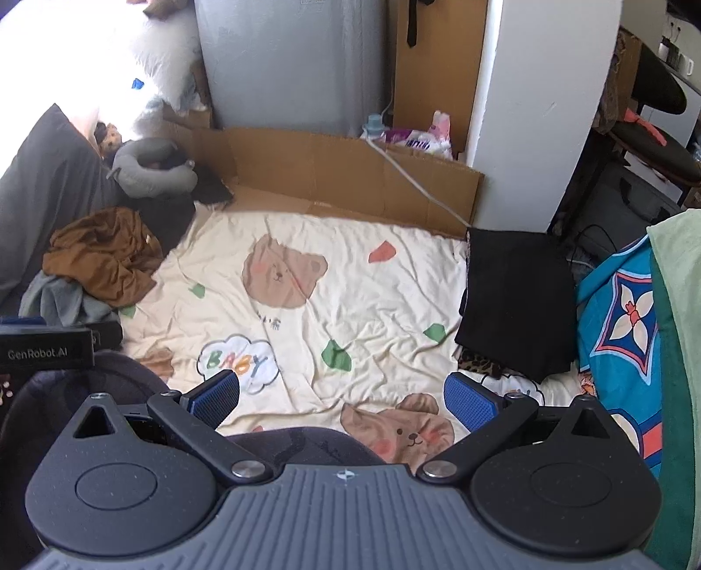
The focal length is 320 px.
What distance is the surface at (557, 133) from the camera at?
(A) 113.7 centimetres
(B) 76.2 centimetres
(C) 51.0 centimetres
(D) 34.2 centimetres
(C) 51.0 centimetres

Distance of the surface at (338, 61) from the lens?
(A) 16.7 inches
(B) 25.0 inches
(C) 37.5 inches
(B) 25.0 inches

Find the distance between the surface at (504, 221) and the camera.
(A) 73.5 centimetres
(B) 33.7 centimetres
(A) 73.5 centimetres

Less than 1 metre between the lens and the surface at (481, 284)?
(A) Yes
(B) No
(A) Yes

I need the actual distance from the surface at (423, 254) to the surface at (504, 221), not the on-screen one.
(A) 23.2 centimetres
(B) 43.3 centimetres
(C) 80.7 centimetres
(A) 23.2 centimetres

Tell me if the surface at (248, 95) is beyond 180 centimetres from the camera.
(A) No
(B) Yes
(A) No

